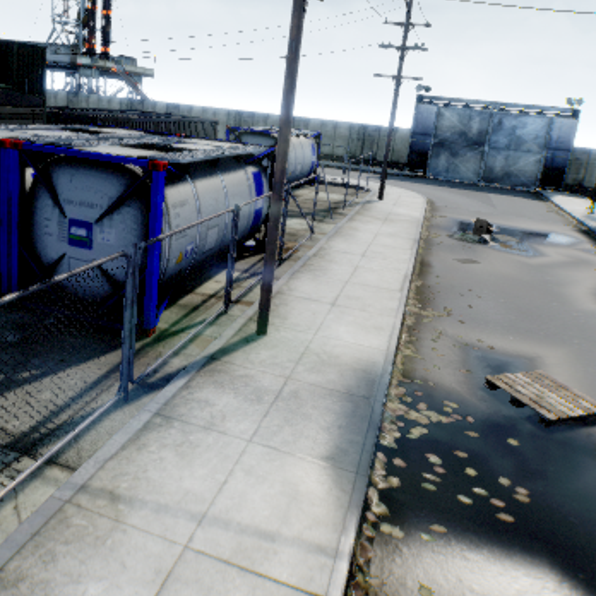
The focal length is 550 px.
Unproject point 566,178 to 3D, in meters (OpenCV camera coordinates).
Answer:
(20.11, -9.29, 42.60)

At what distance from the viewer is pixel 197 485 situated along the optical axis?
6183 millimetres

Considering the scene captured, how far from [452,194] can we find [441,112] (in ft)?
36.4

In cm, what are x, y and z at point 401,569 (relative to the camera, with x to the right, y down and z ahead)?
(99, 261, 586)

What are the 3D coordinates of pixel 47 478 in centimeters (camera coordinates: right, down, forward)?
(-269, 189, 589)

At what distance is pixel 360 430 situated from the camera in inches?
303

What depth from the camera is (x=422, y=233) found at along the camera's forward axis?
21.8 meters

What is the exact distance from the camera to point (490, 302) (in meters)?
14.6

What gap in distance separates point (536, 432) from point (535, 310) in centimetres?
634

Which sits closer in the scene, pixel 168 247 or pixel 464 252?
pixel 168 247

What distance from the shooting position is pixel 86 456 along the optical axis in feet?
20.7

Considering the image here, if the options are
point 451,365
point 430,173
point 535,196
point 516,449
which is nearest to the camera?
point 516,449

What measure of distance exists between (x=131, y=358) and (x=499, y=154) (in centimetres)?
4152

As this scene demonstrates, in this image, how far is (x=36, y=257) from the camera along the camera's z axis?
9747 mm

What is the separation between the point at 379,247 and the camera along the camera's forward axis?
1799 centimetres

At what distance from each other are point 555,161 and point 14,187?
137 feet

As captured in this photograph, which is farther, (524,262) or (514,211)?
(514,211)

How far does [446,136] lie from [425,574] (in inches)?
1651

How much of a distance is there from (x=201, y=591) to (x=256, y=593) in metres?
0.47

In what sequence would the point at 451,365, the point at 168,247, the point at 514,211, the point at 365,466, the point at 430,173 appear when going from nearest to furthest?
the point at 365,466
the point at 168,247
the point at 451,365
the point at 514,211
the point at 430,173

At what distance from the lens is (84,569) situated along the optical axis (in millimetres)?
4958

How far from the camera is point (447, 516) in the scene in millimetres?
6704

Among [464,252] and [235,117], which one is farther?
[235,117]
